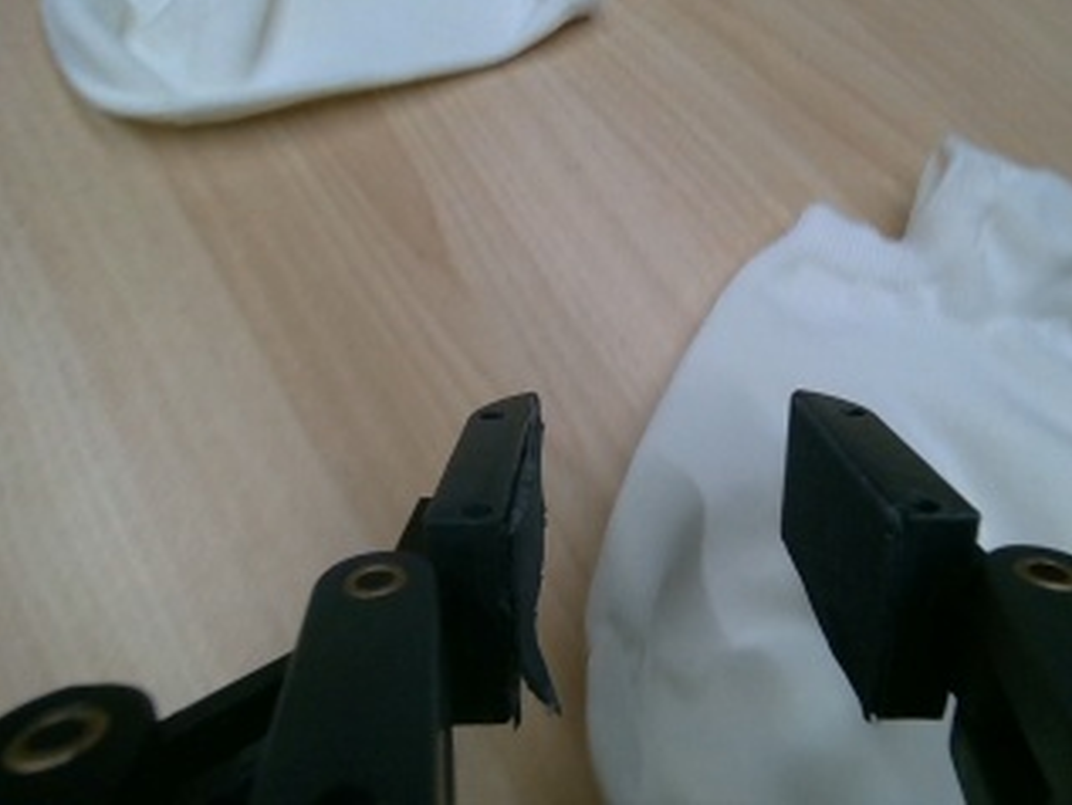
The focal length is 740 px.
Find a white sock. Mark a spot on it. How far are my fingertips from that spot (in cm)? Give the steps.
Where the fingertips would meet: at (662, 441), depth ≈ 11.2 cm
White sock: at (170, 55), depth ≈ 15.9 cm
Forward = object depth - fingertip depth = 15.9 - 11.2 = 4.7 cm
Right of the fingertips ≈ -10.3 cm
Down from the fingertips ≈ -8.1 cm
Straight-line distance = √(forward² + right² + down²) = √(4.7² + (-10.3)² + (-8.1)²) = 13.9 cm
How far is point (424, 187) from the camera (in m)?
0.158
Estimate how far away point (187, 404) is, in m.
0.130
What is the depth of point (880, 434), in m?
0.083
